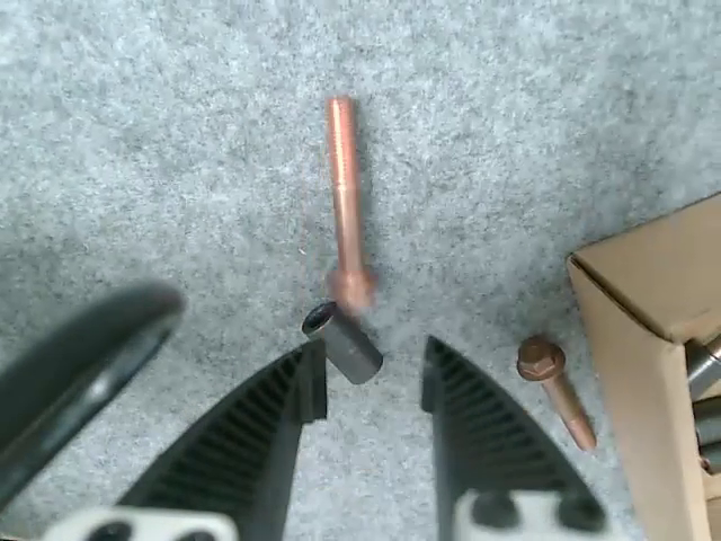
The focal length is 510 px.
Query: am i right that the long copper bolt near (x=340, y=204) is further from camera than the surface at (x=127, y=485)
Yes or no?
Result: no
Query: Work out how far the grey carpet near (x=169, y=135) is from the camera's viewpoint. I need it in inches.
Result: 7.1 in
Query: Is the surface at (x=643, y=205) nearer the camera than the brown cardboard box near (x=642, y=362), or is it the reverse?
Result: the brown cardboard box near (x=642, y=362)
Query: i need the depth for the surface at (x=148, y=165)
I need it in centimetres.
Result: 18.5 cm
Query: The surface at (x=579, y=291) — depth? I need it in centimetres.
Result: 21.1 cm
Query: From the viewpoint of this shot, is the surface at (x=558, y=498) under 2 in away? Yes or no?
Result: no
